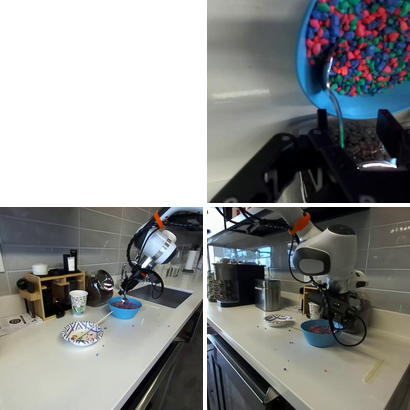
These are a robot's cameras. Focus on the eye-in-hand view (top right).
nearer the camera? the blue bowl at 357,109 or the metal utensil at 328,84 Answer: The metal utensil is the nearer one.
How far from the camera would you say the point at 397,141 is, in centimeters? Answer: Roughly 12.6 centimeters.
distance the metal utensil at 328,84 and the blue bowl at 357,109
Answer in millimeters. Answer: Around 65 millimeters, point to point.
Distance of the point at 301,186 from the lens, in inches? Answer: About 8.8 inches.
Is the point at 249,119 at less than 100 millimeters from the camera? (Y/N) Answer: N
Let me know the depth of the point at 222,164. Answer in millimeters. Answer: That's 352 millimeters.
